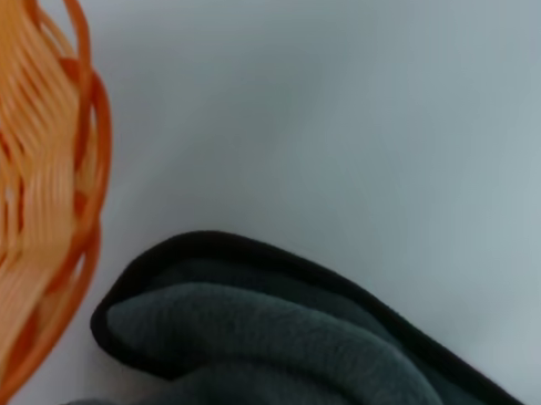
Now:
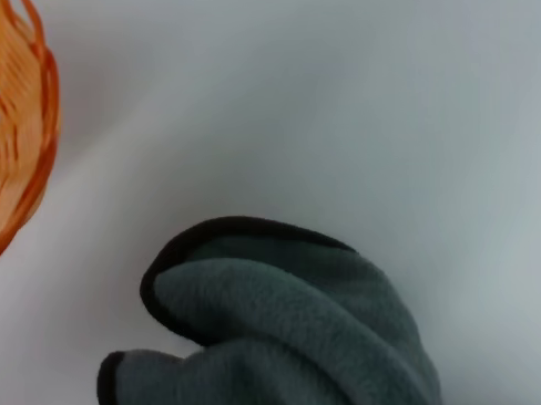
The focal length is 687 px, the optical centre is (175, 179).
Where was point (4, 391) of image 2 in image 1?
out of view
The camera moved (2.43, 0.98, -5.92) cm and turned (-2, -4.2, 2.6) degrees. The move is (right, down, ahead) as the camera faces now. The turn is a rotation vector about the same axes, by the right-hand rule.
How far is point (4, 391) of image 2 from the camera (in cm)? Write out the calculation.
Match in image 1: out of view, so can't triangulate
Depth: about 25.8 cm
